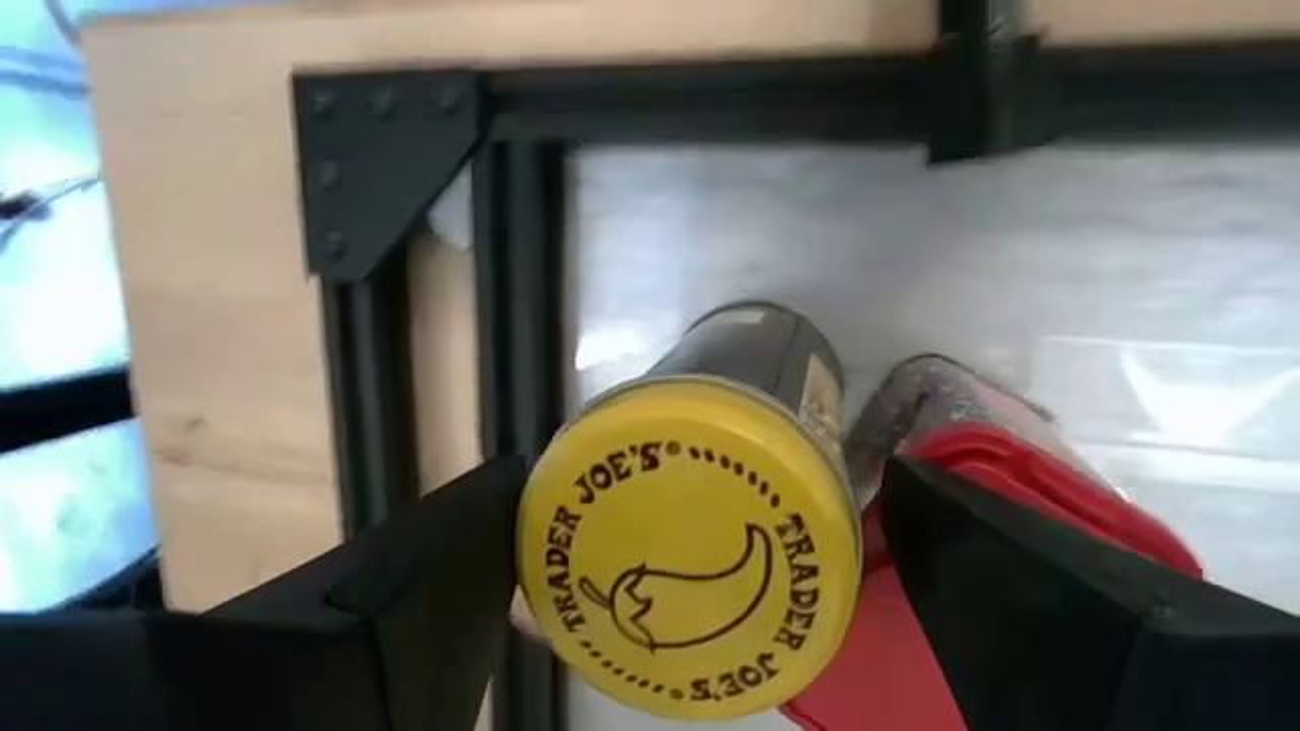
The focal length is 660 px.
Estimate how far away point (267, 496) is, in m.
0.251
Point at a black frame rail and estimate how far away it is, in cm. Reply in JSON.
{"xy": [996, 94], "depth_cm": 13.9}
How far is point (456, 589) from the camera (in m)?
0.074
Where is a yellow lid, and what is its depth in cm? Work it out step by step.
Position in the image: (687, 518)
Edge pixels: (518, 549), (858, 549)
Span in pixels = 858 - 518 = 340 px
Physical span ~ 4.5 cm
Distance from the camera = focal length * physical span / span in pixels = 660 * 4.5 / 340 = 8.7 cm
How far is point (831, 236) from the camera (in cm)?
18.1
